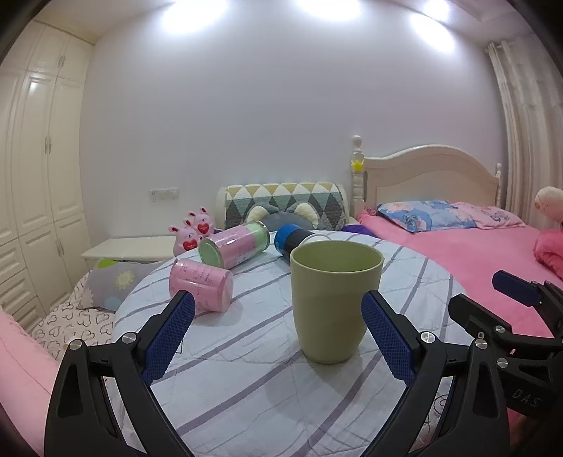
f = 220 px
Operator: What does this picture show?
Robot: A black gripper is in front of a striped white table with several cups on it, in a bedroom with a bed and white cabinets.
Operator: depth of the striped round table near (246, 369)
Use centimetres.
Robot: 16.7 cm
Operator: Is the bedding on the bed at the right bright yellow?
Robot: No, the bedding on that bed is pink.
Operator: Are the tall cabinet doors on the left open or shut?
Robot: Shut
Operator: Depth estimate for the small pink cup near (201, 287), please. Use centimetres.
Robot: 23.6 cm
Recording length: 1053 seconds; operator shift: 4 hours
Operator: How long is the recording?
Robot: The recording is 1053 seconds long.
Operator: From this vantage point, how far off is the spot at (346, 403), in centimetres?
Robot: 12.4 cm
